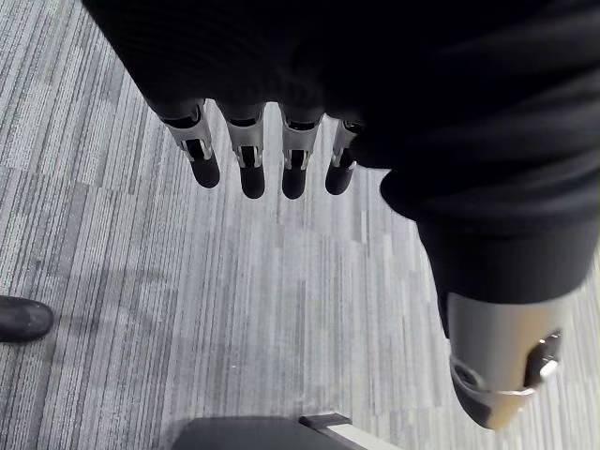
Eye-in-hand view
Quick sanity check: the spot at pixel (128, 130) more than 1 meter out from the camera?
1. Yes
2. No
2

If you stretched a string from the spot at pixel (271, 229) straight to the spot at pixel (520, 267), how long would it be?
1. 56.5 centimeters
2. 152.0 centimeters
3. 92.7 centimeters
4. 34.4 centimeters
1

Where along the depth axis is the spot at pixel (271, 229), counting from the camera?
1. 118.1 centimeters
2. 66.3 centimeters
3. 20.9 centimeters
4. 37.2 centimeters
2

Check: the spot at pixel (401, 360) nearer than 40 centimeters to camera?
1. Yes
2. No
2

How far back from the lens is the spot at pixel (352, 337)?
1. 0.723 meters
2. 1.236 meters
1

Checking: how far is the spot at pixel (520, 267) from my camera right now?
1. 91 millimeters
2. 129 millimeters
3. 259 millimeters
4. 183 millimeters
2

